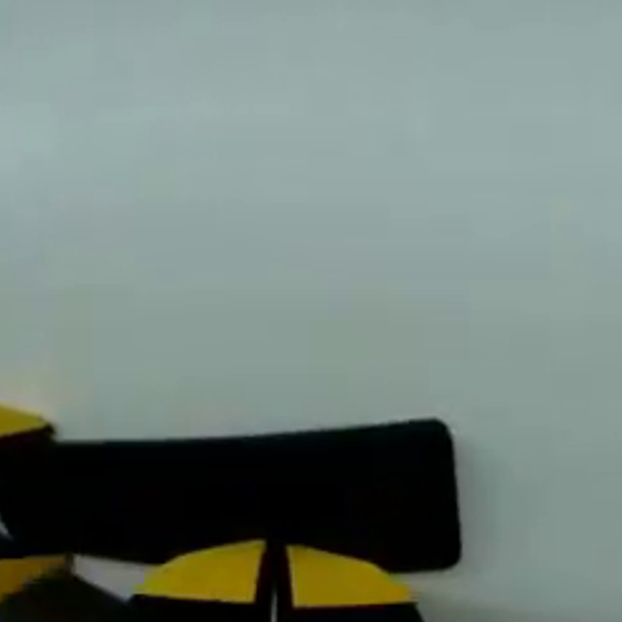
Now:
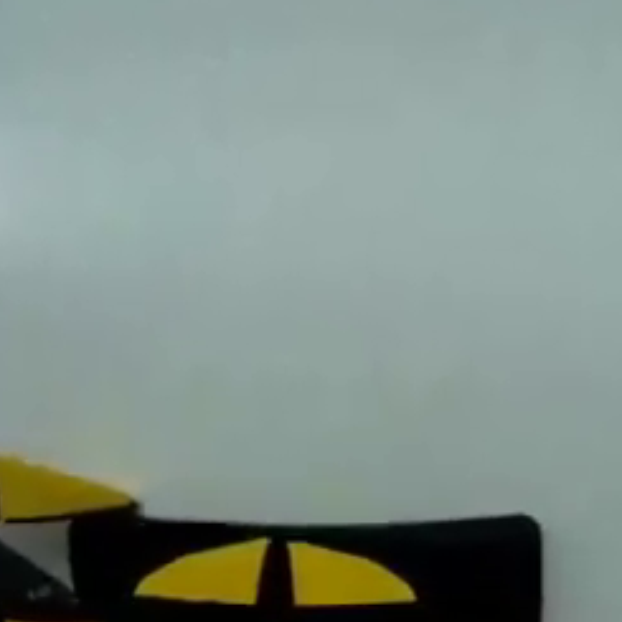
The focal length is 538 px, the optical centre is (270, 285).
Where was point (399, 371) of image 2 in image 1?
[310, 287]
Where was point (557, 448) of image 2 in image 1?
[472, 360]
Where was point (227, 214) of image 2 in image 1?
[143, 143]
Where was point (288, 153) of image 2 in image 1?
[200, 80]
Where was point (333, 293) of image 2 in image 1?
[244, 213]
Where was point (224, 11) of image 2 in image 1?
out of view
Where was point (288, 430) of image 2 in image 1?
[204, 350]
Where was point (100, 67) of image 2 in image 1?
[25, 11]
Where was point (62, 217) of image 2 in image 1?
out of view
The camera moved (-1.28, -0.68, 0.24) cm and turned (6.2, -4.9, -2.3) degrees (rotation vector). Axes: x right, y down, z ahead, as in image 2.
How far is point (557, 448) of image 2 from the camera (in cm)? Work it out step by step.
In image 1: (472, 360)
Lens distortion: too large to triangulate
Estimated depth ≈ 12.2 cm
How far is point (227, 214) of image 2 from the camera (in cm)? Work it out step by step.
In image 1: (143, 143)
Lens distortion: too large to triangulate
Estimated depth ≈ 19.2 cm
